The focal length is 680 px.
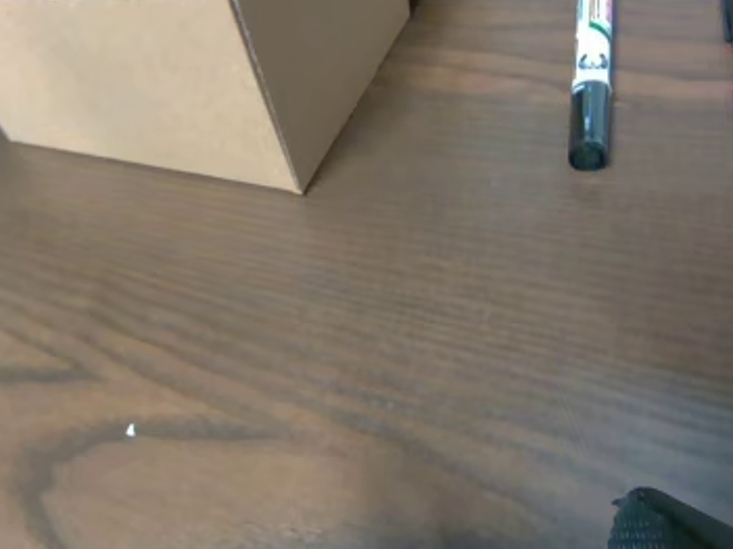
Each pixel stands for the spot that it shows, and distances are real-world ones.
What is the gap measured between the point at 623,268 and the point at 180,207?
187 mm

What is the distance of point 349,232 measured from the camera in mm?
280

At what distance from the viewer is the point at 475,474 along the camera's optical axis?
0.691ft

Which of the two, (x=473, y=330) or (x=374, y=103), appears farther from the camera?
(x=374, y=103)

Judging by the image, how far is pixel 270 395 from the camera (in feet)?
0.78

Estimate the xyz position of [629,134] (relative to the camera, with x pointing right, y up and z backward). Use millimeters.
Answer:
(104, 56, -287)

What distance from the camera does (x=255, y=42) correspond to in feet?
0.80

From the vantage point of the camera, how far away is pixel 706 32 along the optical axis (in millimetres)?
317

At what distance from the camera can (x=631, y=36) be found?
0.32 meters

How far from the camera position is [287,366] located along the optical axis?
0.805 ft

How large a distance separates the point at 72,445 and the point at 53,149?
18.7 centimetres

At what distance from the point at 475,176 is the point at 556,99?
5.5 centimetres

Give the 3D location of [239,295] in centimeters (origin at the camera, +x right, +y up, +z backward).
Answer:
(-5.2, -0.9, -27.0)

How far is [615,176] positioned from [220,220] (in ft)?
0.53

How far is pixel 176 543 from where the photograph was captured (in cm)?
21.1

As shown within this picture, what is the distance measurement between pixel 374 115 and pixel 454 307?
0.12m

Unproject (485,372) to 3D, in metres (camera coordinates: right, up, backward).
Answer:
(0.039, -0.033, -0.232)

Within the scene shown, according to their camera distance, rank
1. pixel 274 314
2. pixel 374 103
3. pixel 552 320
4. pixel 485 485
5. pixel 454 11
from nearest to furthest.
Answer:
pixel 485 485
pixel 552 320
pixel 274 314
pixel 374 103
pixel 454 11

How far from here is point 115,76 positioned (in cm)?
27.1

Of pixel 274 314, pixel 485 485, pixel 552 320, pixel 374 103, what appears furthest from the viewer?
pixel 374 103

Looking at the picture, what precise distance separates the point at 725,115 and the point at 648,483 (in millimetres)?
158

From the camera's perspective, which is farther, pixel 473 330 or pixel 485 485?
pixel 473 330
